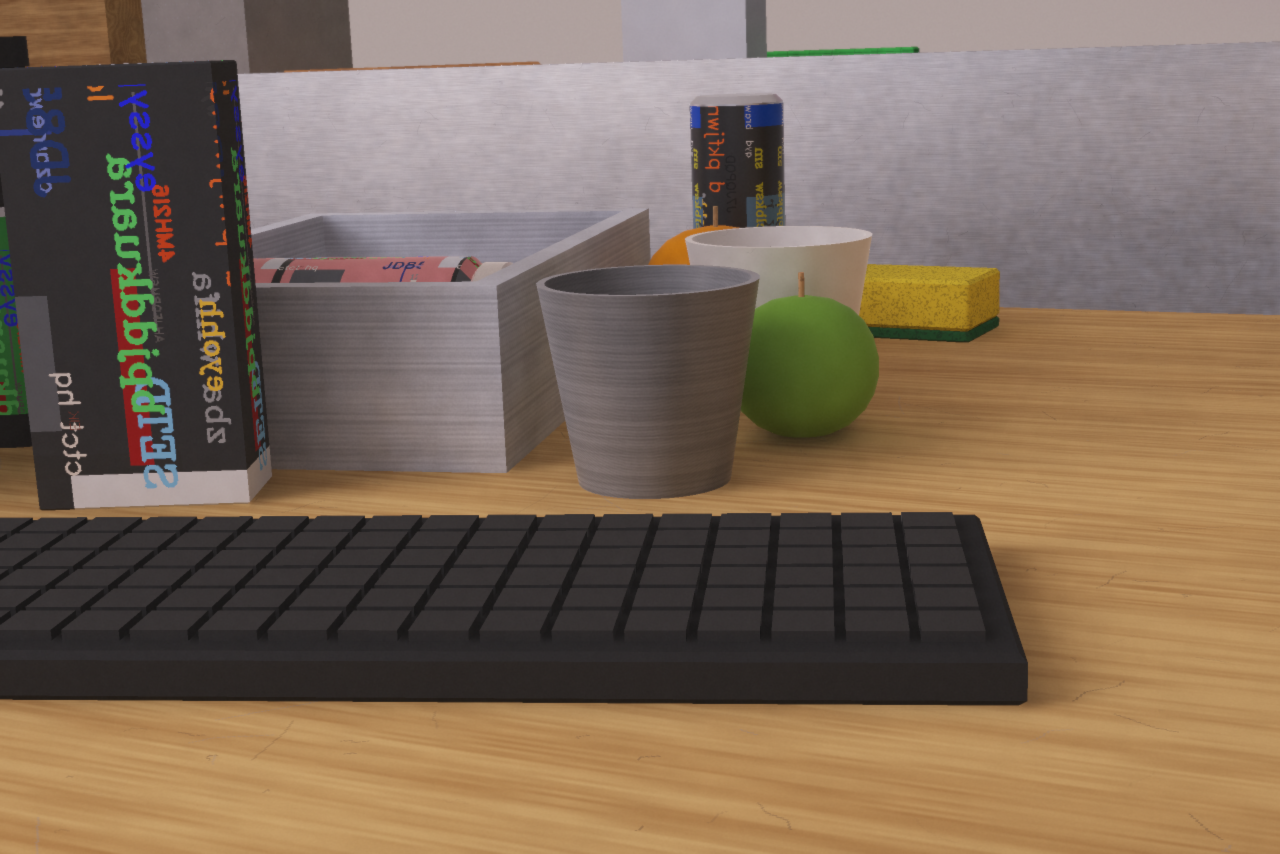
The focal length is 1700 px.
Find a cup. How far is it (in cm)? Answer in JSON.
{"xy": [651, 373], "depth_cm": 61.1}
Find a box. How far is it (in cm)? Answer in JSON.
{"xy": [134, 283], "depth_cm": 62.5}
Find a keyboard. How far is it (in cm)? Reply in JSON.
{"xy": [509, 609], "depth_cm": 46.2}
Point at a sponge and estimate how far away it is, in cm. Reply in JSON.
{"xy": [930, 302], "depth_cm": 92.6}
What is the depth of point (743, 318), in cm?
62.4
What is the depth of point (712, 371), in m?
0.619
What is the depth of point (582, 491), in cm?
64.4
